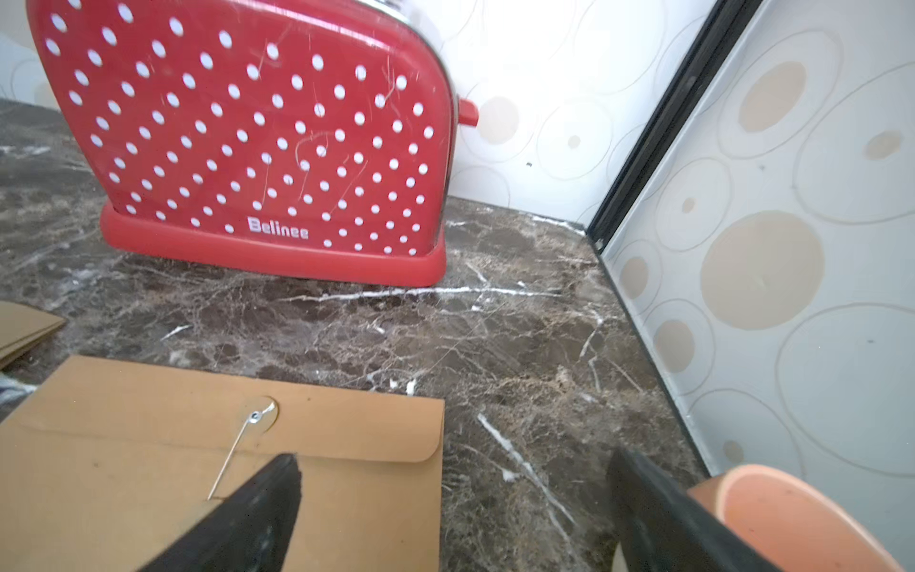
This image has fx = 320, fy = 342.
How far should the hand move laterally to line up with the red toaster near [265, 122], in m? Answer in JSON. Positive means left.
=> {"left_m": 0.122}
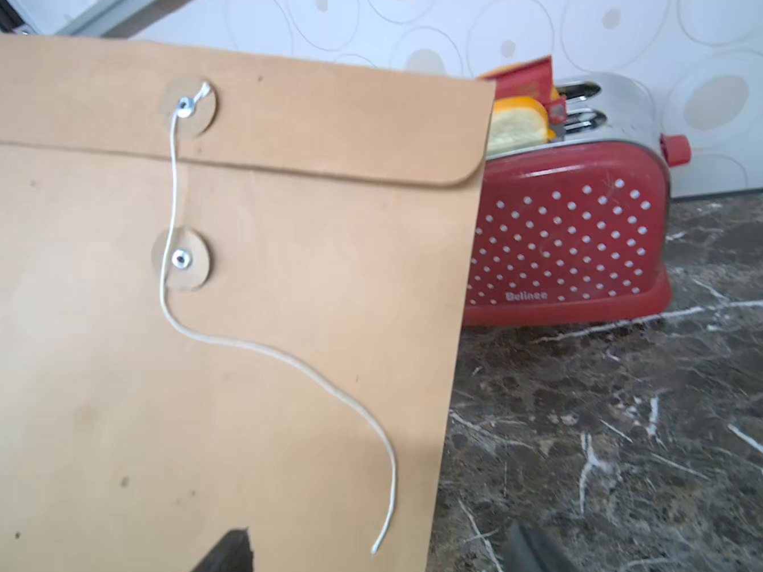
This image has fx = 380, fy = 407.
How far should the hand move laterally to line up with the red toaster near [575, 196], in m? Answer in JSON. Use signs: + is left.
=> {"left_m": -0.167}
